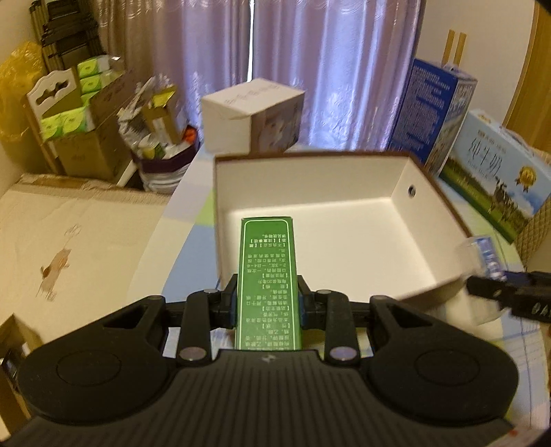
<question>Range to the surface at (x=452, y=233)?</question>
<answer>It's roughly 31.8 cm from the lens.</answer>
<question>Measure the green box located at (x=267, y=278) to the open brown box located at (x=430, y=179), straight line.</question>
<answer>Roughly 36.7 cm in a straight line.</answer>
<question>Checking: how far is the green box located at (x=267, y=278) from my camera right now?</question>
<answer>Estimated at 12.2 cm.</answer>
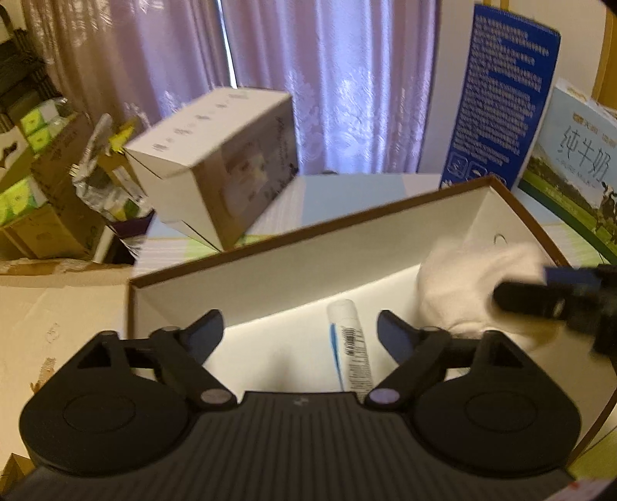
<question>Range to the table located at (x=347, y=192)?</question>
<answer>It's roughly 40.0 cm from the lens.</answer>
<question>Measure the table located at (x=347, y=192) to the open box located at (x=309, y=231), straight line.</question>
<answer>Roughly 21.0 cm in a straight line.</answer>
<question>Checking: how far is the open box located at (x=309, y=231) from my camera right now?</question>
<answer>Estimated at 20.8 cm.</answer>
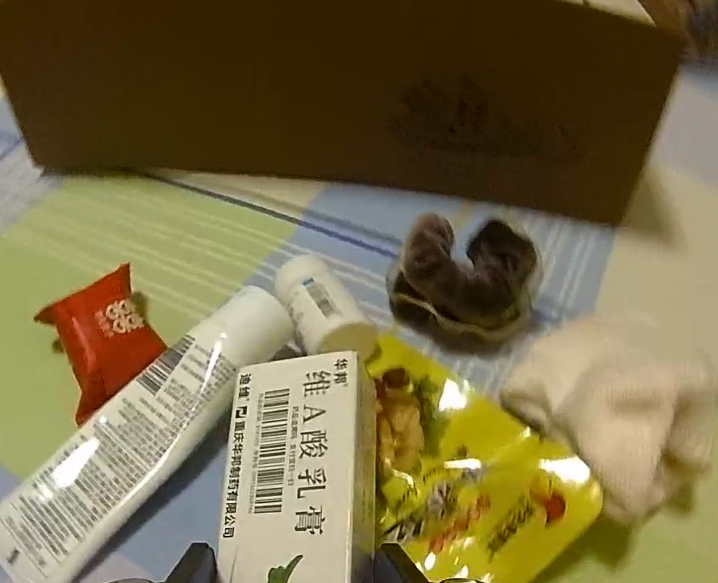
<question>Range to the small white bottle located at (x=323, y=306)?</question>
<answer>It's roughly 22.1 cm from the lens.</answer>
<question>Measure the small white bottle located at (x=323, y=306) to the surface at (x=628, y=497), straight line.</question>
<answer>Roughly 12.6 cm in a straight line.</answer>
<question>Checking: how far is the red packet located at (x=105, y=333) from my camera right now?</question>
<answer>Estimated at 21.0 cm.</answer>
